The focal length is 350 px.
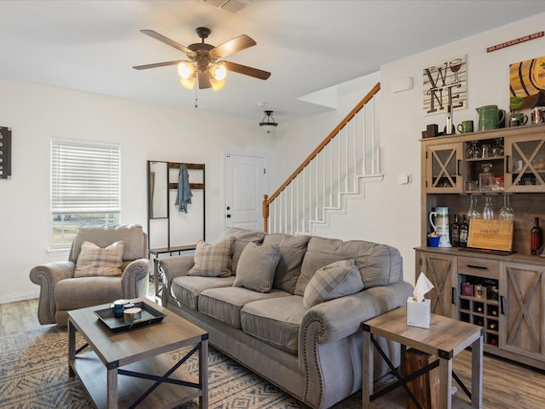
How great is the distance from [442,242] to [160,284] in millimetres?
3748

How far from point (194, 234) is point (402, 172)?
3.61 m

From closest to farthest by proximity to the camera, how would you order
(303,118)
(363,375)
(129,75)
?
(363,375) < (129,75) < (303,118)

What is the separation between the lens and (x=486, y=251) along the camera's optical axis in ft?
9.67

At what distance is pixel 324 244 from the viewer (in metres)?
2.89

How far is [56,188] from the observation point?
15.4 ft

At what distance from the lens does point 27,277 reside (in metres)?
4.48

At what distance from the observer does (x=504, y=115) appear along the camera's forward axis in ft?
10.1

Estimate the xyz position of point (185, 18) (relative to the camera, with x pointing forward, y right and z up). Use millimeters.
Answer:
(2944, -731, 1558)

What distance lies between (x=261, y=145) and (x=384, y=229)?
3.61 metres

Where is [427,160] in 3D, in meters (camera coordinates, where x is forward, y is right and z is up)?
(3.32, 1.46, 0.41)

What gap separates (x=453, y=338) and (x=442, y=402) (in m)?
0.33

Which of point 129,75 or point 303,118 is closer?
point 129,75

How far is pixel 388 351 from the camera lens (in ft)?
7.98

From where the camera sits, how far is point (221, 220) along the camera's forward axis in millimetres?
6362

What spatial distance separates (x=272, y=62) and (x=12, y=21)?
7.87 ft

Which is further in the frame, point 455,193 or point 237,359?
point 455,193

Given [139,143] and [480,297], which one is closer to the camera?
[480,297]

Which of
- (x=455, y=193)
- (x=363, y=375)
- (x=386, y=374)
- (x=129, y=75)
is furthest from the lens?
(x=129, y=75)

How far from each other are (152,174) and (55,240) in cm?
162

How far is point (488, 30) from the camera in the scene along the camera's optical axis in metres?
3.18

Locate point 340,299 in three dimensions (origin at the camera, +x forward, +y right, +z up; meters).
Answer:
(2.19, 0.42, -0.59)

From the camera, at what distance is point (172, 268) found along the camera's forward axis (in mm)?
3553
